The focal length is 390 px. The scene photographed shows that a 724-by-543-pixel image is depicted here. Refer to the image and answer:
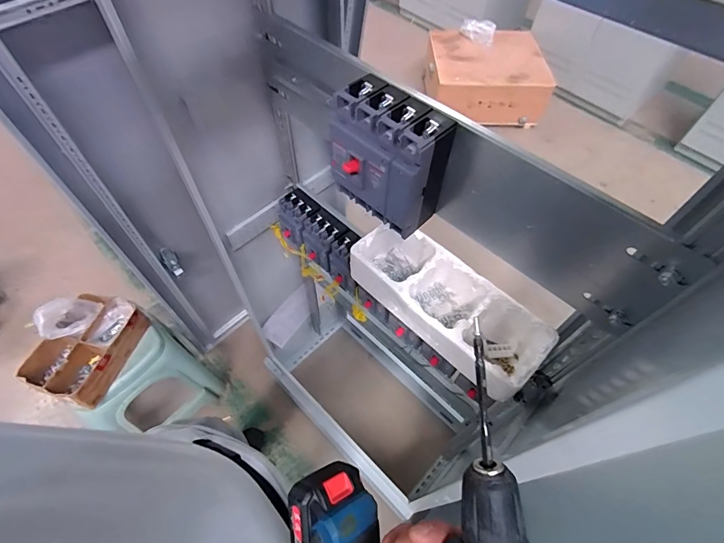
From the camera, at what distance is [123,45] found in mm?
548

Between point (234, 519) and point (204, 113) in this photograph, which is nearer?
point (234, 519)

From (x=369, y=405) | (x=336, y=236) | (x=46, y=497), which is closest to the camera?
(x=46, y=497)

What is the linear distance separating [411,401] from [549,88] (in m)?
1.807

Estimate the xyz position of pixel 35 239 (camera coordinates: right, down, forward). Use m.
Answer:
(-1.563, -0.154, 1.884)

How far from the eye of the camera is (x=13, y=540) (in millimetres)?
184

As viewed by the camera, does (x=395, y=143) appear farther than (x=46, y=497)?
Yes

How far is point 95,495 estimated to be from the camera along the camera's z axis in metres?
0.239

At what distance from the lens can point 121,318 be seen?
3.606 ft

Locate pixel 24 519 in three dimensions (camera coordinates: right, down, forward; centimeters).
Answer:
(-16.7, 12.3, 19.5)

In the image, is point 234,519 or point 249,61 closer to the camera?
point 234,519

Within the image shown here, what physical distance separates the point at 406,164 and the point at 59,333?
105.8 cm

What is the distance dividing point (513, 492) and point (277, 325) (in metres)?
1.090

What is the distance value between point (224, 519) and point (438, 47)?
2.507 m

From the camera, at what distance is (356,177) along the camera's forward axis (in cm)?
52.6

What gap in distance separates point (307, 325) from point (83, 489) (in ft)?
3.980

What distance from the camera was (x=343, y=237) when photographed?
2.585 feet

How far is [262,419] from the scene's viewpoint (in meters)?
1.430

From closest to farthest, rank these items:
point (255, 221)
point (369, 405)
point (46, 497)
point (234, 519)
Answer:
point (46, 497) → point (234, 519) → point (255, 221) → point (369, 405)

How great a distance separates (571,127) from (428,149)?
2.369 m

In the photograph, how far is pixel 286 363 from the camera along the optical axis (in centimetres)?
152.7

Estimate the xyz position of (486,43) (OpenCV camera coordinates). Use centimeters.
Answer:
(71.5, -130.8, 226.3)

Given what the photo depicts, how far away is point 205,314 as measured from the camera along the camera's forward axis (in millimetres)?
1507
